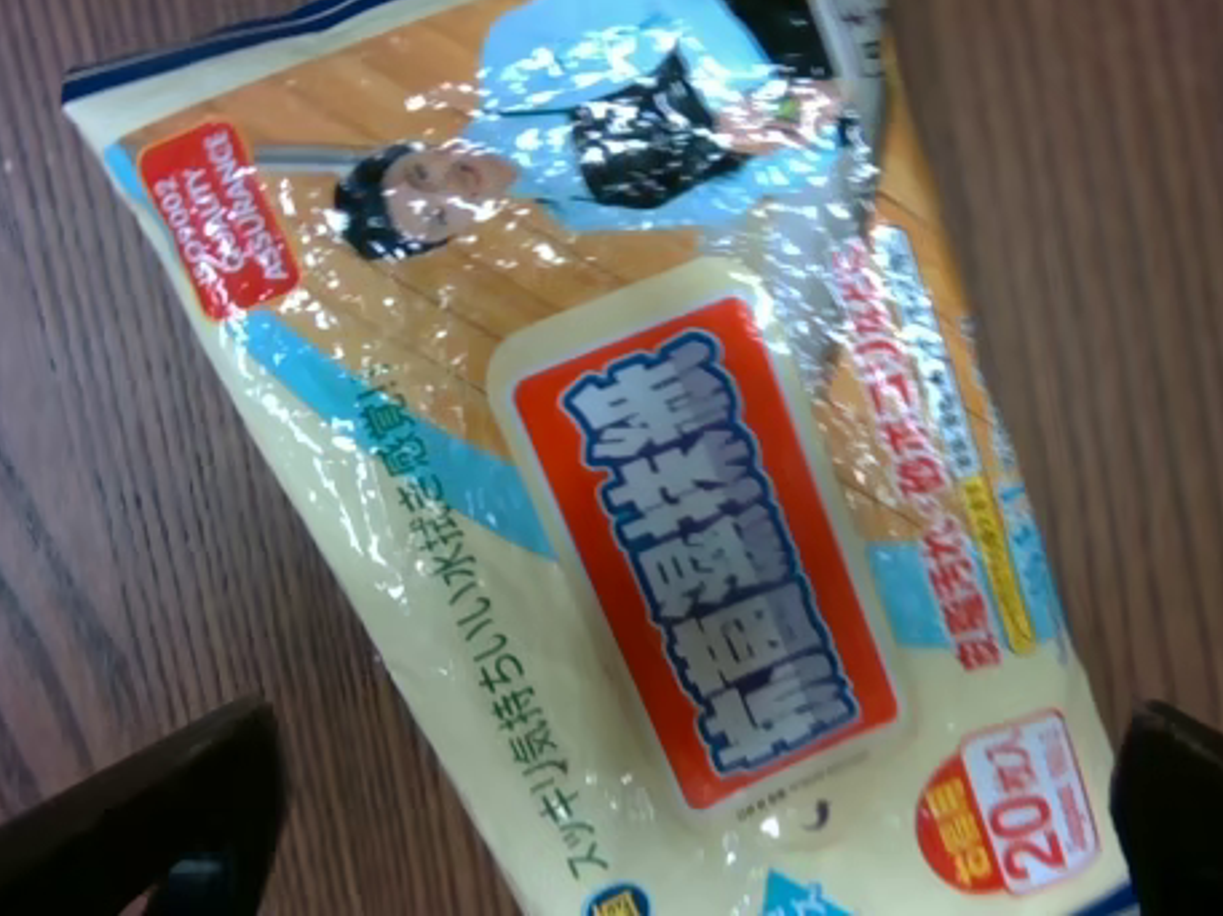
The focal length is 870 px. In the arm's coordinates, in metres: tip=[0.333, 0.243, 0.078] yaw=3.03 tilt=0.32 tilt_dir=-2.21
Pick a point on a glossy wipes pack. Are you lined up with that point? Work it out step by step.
Glossy wipes pack: pixel (648, 512)
Where the gripper would land: (643, 579)
Gap right in the image ≈ 0.002 m
Gap up in the image ≈ 0.012 m
Image right, in the arm's axes = (cos(yaw), sin(yaw)) = (cos(3.03), sin(3.03)) = (-0.994, 0.111)
Image up, in the arm's axes = (-sin(yaw), cos(yaw)) = (-0.111, -0.994)
Move = gap right × image right + gap up × image up = 0.002 × (-0.994, 0.111) + 0.012 × (-0.111, -0.994) = (-0.003, -0.012) m
Goal = tip + move = (0.333, 0.243) + (-0.003, -0.012) = (0.330, 0.231) m
Distance to move = √((-0.003)² + (-0.012)²) = 0.012 m
Lined up (within 0.02 m)? 0.012 < 0.02, so yes
